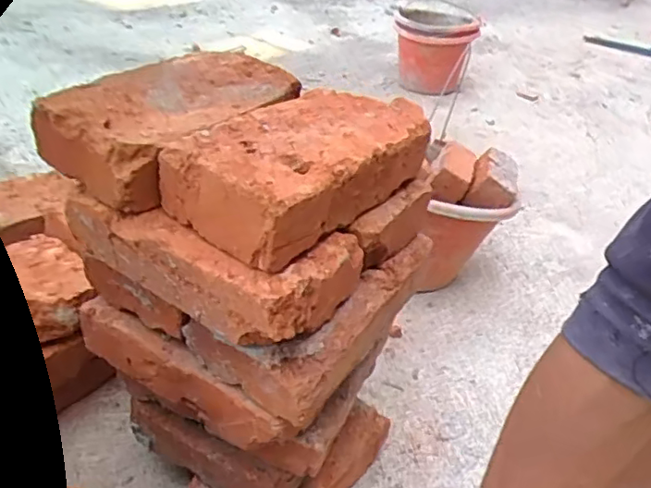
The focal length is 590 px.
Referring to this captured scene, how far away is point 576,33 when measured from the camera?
216.1 cm

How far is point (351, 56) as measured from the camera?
171.5cm

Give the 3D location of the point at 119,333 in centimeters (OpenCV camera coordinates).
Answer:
(-15.6, 6.8, 44.5)

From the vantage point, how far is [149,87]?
43.6 cm

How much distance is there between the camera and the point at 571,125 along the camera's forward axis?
4.771ft

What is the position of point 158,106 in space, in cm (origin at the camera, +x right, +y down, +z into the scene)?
(-11.8, -9.7, 41.4)

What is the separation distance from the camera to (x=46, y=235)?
0.629 meters

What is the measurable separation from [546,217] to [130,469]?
82.2cm

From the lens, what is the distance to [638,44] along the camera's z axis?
7.122 ft

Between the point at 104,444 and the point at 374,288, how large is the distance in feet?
1.130

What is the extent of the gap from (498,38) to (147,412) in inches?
75.08

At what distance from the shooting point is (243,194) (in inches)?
13.32

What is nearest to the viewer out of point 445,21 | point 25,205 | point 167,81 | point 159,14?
point 167,81

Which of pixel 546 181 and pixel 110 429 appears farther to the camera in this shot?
pixel 546 181

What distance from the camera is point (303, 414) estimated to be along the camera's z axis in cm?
38.7

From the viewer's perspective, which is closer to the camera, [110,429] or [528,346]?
[110,429]

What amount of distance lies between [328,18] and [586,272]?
52.12 inches

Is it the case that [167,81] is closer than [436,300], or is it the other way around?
[167,81]

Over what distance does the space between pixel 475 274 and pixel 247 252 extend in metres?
0.622

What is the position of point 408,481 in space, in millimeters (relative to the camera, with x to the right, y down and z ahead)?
(85, 244, 601)

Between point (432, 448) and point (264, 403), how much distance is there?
31.1 cm

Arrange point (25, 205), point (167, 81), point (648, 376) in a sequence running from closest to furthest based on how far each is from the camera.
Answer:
point (648, 376), point (167, 81), point (25, 205)

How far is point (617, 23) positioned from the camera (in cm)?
240.0
